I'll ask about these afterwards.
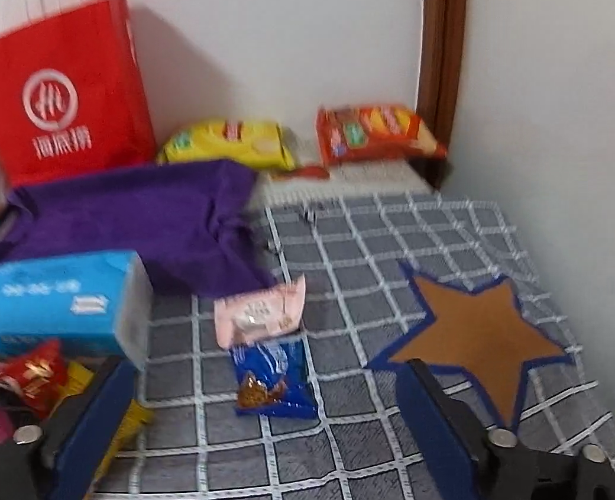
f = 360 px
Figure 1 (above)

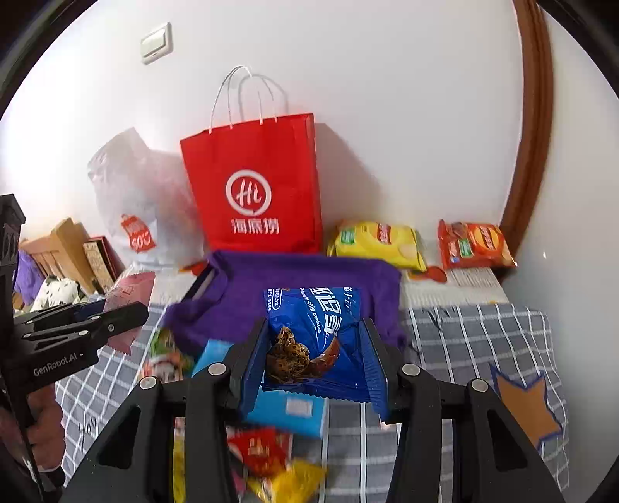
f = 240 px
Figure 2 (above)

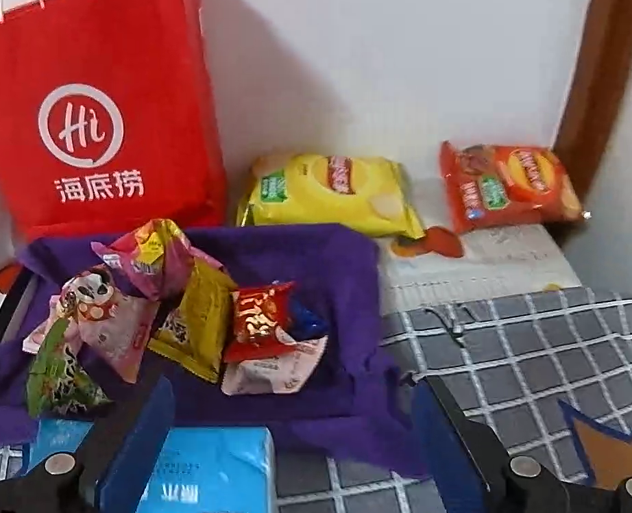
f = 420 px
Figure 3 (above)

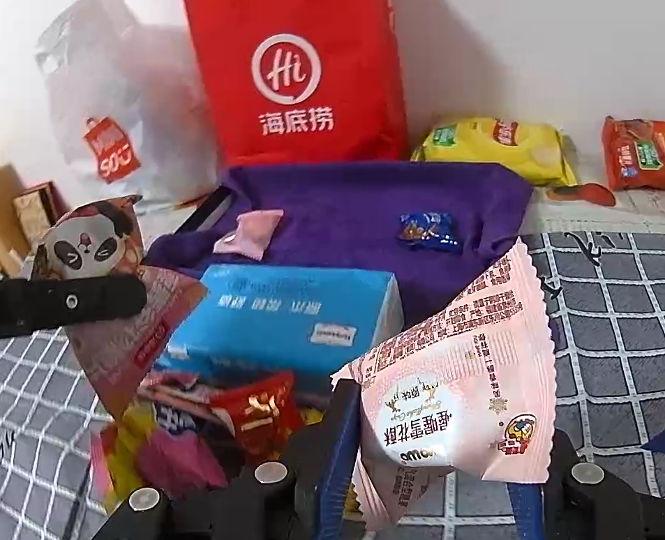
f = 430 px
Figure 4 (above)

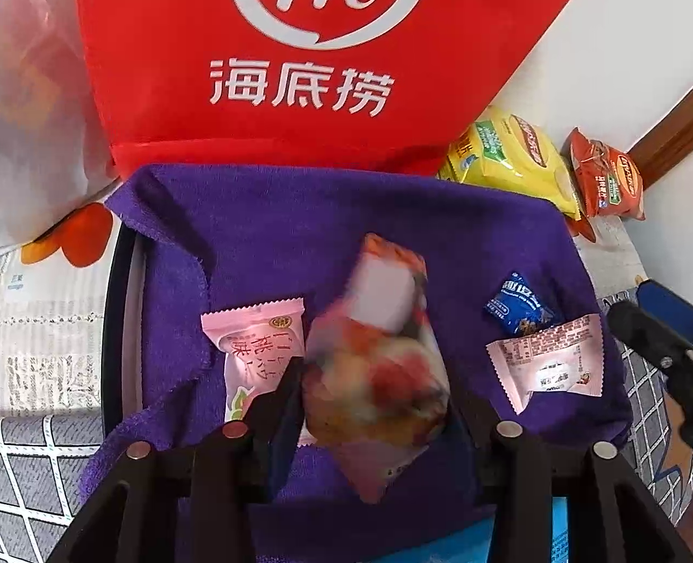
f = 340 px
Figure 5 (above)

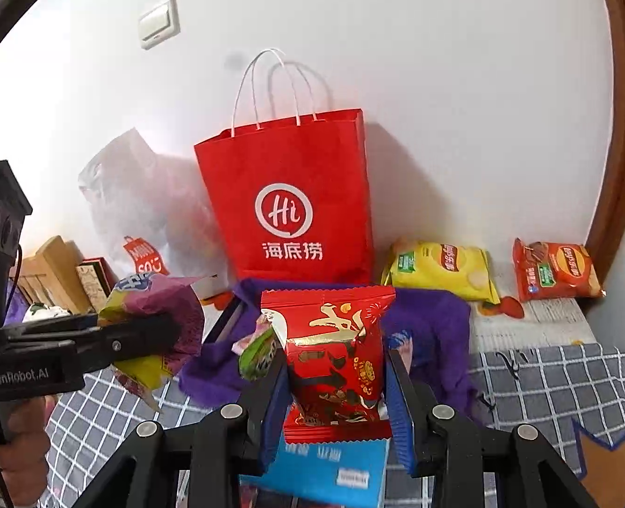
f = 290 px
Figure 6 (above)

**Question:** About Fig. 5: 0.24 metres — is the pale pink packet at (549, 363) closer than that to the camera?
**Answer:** yes

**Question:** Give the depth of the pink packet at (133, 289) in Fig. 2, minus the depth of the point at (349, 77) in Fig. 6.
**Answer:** -0.215 metres

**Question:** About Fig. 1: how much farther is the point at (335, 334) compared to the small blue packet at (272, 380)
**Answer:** approximately 0.046 metres

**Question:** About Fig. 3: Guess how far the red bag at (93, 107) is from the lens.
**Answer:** approximately 0.308 metres

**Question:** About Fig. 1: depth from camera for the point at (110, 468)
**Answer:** approximately 0.178 metres

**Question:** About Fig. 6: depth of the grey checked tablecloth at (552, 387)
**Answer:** approximately 0.237 metres

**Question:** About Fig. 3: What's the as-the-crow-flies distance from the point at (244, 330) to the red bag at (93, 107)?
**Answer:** approximately 0.228 metres

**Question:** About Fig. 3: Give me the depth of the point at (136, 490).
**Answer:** approximately 0.073 metres

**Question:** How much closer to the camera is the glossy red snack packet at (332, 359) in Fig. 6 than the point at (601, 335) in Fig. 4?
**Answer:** 0.165 metres

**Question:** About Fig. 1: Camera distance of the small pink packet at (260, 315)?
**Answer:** approximately 0.266 metres

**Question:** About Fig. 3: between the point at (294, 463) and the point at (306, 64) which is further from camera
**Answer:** the point at (306, 64)

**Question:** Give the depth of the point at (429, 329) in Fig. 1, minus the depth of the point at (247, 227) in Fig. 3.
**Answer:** -0.118 metres

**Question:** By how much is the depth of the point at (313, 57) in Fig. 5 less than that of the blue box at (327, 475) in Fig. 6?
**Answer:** 0.049 metres

